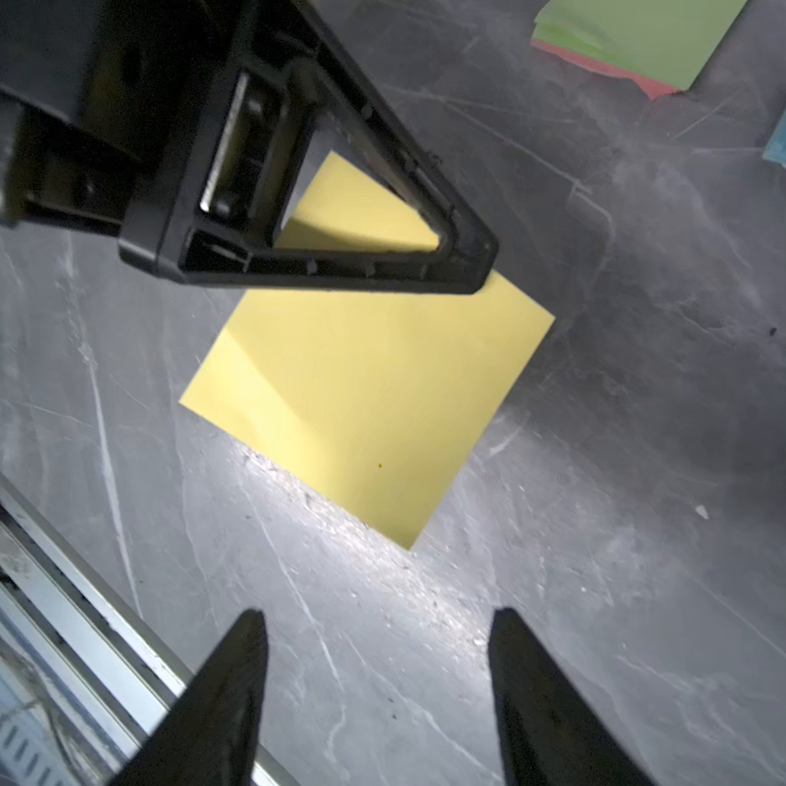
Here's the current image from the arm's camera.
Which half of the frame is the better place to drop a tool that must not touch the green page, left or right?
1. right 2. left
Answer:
2
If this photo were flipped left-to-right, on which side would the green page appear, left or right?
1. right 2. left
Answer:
2
